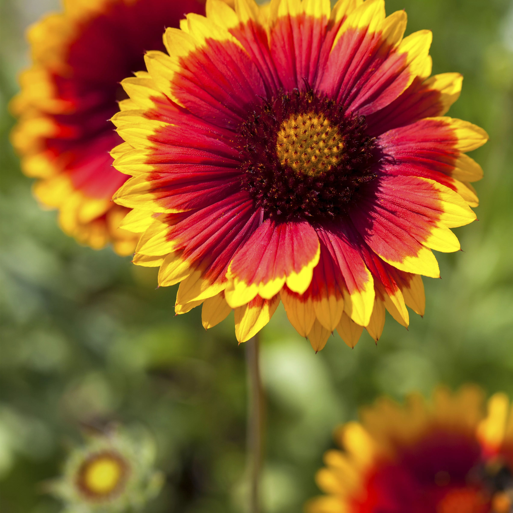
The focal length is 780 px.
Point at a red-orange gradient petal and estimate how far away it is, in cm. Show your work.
Pixel: (273, 262)
Opposite edges: (227, 295), (315, 231)
Apparent size = sqrt((315 - 227)**2 + (295 - 231)**2) = 109 px
Physical size ~ 2.0 cm
Distance from the camera = focal length * physical size / apparent size = 780 * 2.0 / 109 = 14.3 cm
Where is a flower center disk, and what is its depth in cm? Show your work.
Pixel: (304, 157)
Opposite edges: (240, 142), (375, 175)
Apparent size = sqrt((375 - 240)**2 + (175 - 142)**2) = 139 px
Physical size ~ 2.8 cm
Distance from the camera = focal length * physical size / apparent size = 780 * 2.8 / 139 = 15.7 cm
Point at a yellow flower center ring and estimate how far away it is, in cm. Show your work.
Pixel: (309, 143)
Opposite edges: (277, 134), (340, 153)
Apparent size = sqrt((340 - 277)**2 + (153 - 134)**2) = 66 px
Physical size ~ 1.3 cm
Distance from the camera = focal length * physical size / apparent size = 780 * 1.3 / 66 = 15.4 cm
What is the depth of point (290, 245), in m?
0.148
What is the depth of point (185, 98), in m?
0.153
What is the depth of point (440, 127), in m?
0.152
